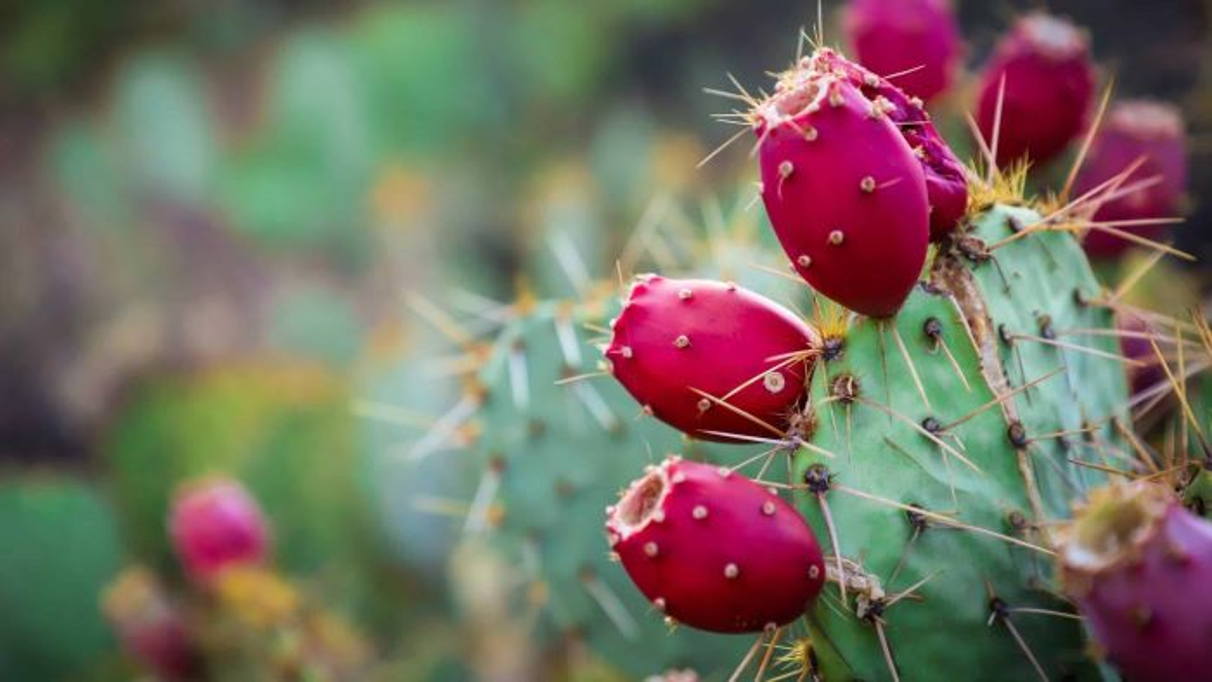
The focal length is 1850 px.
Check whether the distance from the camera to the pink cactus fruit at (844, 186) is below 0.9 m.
yep
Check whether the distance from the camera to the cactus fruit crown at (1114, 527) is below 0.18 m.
nope
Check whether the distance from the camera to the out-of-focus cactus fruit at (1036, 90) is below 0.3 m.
nope
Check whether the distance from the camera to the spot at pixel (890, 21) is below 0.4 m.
nope
